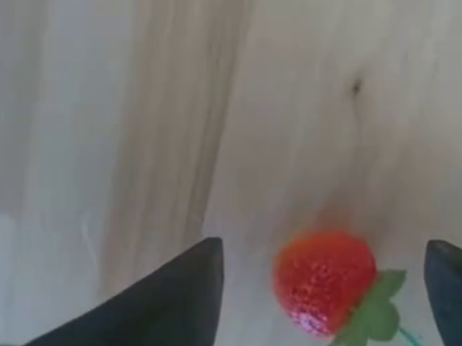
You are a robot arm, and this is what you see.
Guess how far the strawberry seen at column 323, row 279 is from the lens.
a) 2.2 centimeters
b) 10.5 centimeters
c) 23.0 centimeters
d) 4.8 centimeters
b
